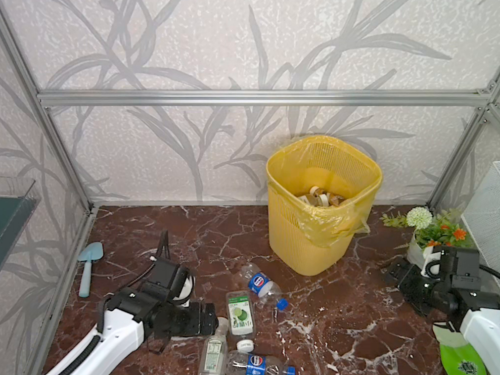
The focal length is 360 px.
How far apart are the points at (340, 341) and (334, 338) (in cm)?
1.6
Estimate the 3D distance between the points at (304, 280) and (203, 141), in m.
0.514
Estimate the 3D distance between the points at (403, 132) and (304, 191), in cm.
33.8
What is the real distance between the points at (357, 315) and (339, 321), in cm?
5.4
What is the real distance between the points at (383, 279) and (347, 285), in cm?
26.6
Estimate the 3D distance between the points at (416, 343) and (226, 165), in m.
0.747
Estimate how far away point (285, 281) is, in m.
1.049
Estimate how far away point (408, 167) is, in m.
1.189
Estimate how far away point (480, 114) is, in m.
0.999
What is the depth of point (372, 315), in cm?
98.0
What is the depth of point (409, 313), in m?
0.979
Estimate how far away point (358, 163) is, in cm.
96.0
